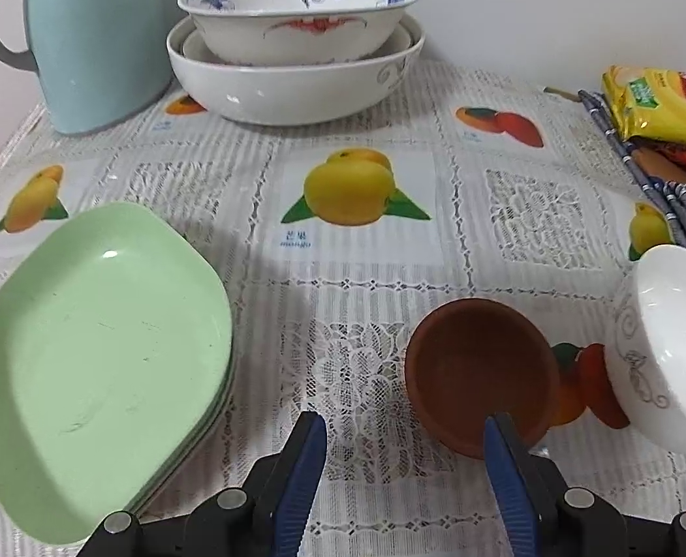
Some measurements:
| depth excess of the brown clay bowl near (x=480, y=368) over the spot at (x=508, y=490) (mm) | 92 |
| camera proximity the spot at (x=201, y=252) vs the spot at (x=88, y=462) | spot at (x=88, y=462) |
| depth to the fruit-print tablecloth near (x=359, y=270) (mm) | 215 |
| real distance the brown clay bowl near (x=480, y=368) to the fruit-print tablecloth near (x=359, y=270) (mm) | 82 |
